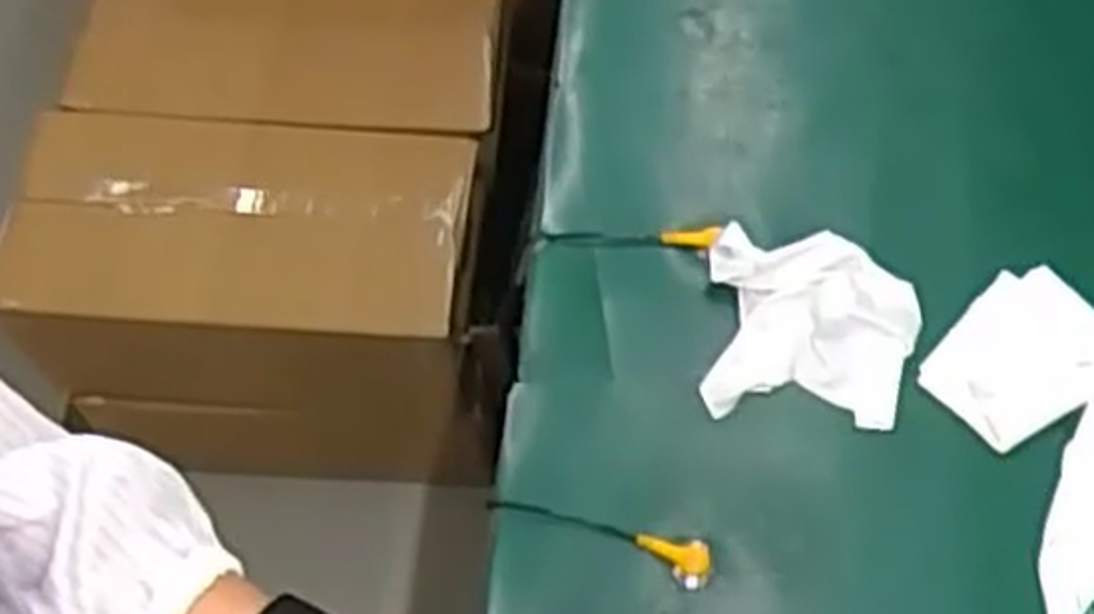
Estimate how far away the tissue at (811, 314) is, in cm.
79.2
